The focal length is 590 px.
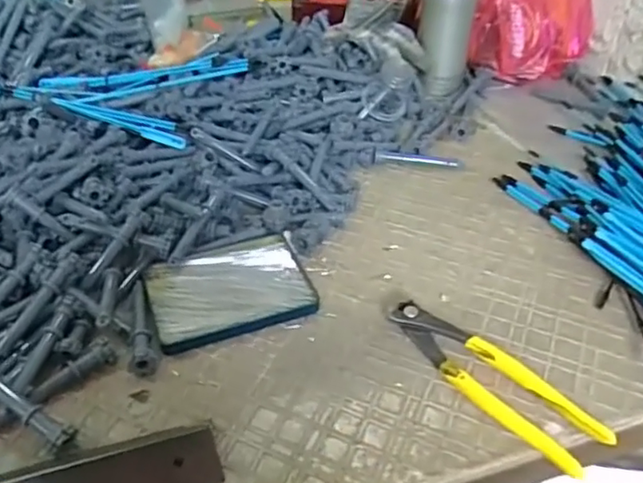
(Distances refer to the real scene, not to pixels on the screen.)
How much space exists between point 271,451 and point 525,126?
0.506m

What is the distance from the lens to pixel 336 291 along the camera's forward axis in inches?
19.23

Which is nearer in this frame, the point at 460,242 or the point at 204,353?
the point at 204,353

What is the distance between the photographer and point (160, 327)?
0.445 m

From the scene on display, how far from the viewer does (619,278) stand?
1.589 feet

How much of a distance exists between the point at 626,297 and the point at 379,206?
0.225 m

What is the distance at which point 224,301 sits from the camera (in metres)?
0.477

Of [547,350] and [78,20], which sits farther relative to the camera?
[78,20]

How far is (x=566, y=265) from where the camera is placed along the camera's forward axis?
515 millimetres

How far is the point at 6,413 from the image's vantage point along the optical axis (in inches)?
14.68

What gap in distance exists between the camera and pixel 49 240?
1.647ft

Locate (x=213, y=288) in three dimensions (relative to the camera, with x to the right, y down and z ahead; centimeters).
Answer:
(-9.0, 3.9, 48.8)

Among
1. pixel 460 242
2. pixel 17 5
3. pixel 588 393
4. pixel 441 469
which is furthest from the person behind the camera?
pixel 17 5

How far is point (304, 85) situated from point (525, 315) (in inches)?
13.83

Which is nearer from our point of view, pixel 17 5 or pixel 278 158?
pixel 278 158

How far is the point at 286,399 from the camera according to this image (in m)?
0.406

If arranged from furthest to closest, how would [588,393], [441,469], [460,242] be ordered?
[460,242] > [588,393] > [441,469]

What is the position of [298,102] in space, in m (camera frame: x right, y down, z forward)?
(-0.026, -0.151, 0.642)

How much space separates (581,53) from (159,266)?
0.620 meters

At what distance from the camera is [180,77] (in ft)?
2.098

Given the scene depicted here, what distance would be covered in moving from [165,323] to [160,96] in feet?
0.937

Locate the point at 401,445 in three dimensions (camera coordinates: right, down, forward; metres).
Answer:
(0.051, 0.131, 0.380)

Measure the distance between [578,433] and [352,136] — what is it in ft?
1.227
